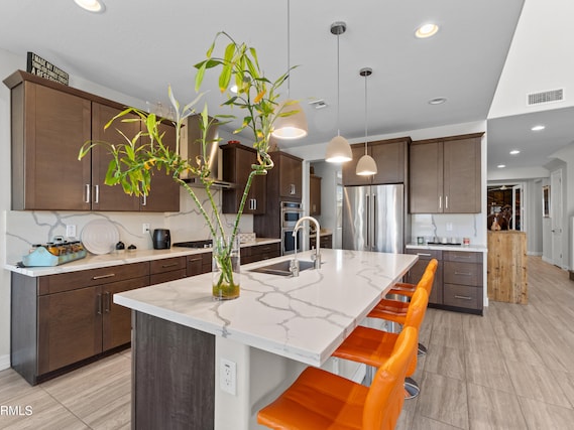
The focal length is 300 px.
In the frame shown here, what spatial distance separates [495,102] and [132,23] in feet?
14.5

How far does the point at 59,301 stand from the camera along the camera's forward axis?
2.28m

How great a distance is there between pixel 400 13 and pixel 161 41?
5.94 feet

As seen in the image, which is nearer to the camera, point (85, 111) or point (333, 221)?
point (85, 111)

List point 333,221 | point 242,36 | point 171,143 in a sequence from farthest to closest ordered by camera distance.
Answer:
point 333,221, point 171,143, point 242,36

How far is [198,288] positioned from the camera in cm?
163

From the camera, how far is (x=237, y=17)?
2.09 m

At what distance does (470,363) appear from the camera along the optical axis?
2615mm

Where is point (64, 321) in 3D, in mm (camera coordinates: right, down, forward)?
(-1746, 837, 2313)

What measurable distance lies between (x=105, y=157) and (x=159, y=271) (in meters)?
1.23

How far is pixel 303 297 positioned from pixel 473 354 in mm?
2270

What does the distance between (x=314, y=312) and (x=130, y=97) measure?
3434 millimetres

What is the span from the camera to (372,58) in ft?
8.56

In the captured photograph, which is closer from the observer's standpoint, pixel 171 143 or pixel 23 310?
pixel 23 310

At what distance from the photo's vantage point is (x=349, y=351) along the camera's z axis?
148 cm

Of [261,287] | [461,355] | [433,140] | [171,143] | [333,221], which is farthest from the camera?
[333,221]

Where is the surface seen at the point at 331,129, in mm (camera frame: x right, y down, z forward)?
(692, -1341, 4673)

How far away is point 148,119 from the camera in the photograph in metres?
1.09

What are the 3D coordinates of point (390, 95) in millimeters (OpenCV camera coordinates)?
(1172, -1356, 3384)

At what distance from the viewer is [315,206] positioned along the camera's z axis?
6711 mm

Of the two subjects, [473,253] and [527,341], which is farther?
[473,253]

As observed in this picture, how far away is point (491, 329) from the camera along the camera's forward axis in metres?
3.38

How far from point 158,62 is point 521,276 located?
17.4ft
